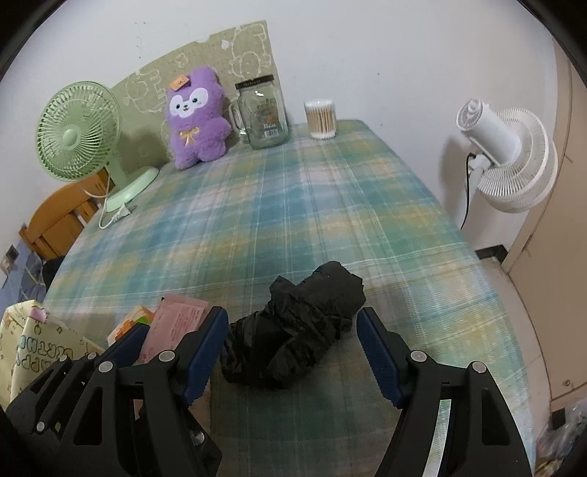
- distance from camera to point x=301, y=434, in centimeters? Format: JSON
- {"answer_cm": 10.2}
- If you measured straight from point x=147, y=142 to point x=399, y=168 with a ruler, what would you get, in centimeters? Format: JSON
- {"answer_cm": 58.6}
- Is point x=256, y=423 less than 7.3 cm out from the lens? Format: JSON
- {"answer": false}
